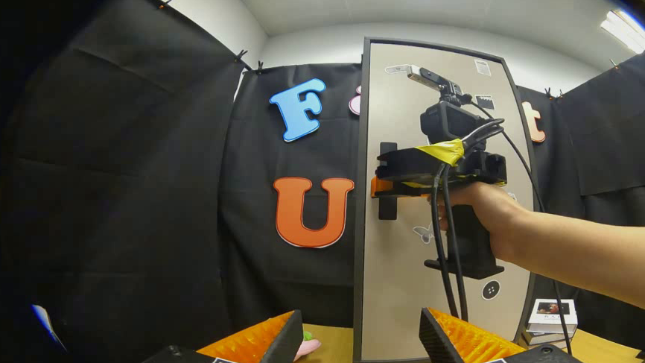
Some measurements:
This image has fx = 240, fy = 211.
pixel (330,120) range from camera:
97.5 centimeters.
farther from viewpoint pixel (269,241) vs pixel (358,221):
Pixel (269,241).
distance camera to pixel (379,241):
37.1 centimeters.
